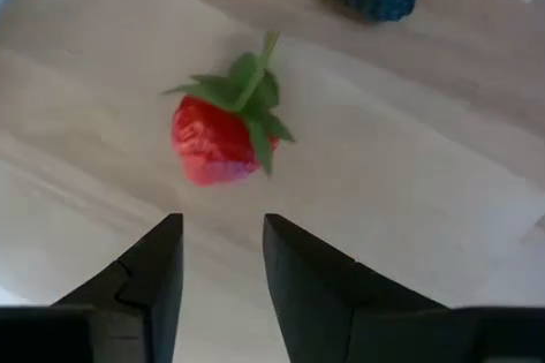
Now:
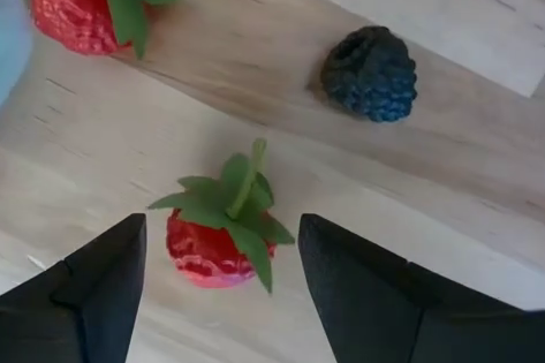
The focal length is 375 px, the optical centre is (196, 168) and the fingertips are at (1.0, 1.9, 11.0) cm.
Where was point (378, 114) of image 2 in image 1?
[382, 11]
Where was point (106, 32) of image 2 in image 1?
out of view
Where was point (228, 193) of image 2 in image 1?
[235, 90]
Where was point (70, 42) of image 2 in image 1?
out of view
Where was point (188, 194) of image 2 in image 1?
[198, 85]
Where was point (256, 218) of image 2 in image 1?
[261, 113]
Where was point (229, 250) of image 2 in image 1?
[236, 136]
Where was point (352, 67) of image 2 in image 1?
out of view
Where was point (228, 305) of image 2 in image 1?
[225, 204]
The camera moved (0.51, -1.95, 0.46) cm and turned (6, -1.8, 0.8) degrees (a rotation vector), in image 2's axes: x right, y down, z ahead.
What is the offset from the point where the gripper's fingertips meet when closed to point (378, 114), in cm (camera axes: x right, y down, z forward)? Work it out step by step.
In image 1: (382, 11)
Lens distortion: small
With the camera's turn undone = (382, 11) rotated by (-6, 1.8, -0.8) degrees = (388, 51)
Disparity in y = 51 - 114 = -63 px
Pixels from centre = 51 - 168 = -117 px
Depth = (focal length · move down - pixels from centre · move ahead) / disparity = (375 · (-1.95) - (-117) · 0.46) / (-63) = (-731.25 - (-53.82)) / (-63) = -677.43 / (-63) = 10.8 cm
Right of the camera = (x - centre x) · depth / focal length = (378 - 196) · 10.8 / 375 = 5.2 cm
Down from the camera = (y - centre y) · depth / focal length = (114 - 168) · 10.8 / 375 = -1.6 cm
From the fingertips = (right, down, depth) - fingertips = (5.2, -1.6, 10.8) - (1.0, 1.9, 11.0) = (4.2, -3.5, -0.2) cm
Between the fingers? no
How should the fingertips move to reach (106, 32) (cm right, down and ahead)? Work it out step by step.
In image 1: out of view, so can't triangulate
Depth ≈ 9.8 cm
Right of the camera = (x - centre x) · depth / focal length = (106 - 196) · 9.8 / 375 = -2.4 cm
Down from the camera = (y - centre y) · depth / focal length = (32 - 168) · 9.8 / 375 = -3.6 cm
From the fingertips = (right, down, depth) - fingertips = (-2.4, -3.6, 9.8) - (1.0, 1.9, 11.0) = (-3.4, -5.5, -1.2) cm
Between the fingers? no
